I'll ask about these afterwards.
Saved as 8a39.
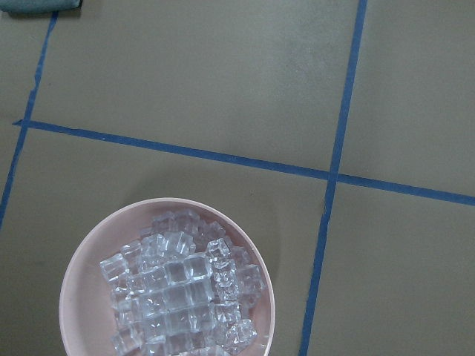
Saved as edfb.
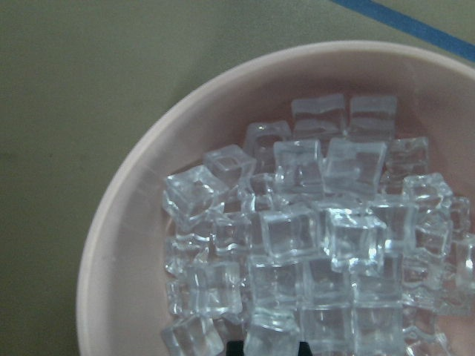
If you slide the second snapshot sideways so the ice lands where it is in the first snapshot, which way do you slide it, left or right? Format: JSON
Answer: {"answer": "left"}
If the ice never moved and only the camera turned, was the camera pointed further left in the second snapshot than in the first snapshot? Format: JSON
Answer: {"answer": "yes"}
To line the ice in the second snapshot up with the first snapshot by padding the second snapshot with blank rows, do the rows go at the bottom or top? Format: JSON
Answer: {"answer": "top"}
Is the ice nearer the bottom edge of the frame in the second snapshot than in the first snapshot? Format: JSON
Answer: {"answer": "no"}
